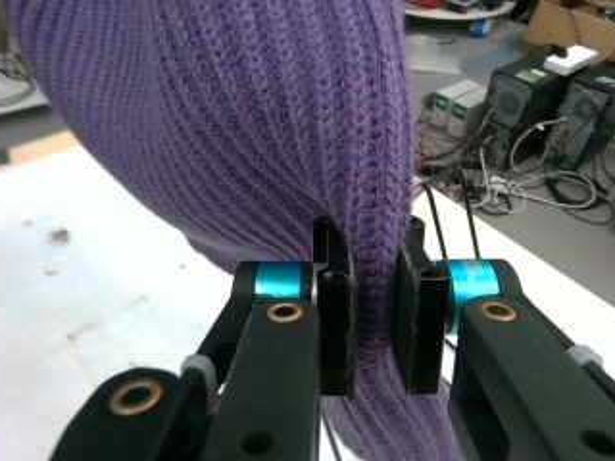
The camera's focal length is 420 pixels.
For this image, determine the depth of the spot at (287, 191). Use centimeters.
Roughly 12.7 cm from the viewpoint.
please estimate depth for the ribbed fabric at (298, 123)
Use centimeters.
I'd say 9.4 cm.
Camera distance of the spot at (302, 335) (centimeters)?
6.7 cm or so.
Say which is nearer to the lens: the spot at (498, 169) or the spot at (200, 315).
The spot at (200, 315) is the nearer one.
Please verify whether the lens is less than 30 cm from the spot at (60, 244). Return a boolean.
False
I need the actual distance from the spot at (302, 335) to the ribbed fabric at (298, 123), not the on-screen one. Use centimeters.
Close to 4.9 cm.
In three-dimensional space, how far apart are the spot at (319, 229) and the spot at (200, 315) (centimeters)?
32.4 cm or so.
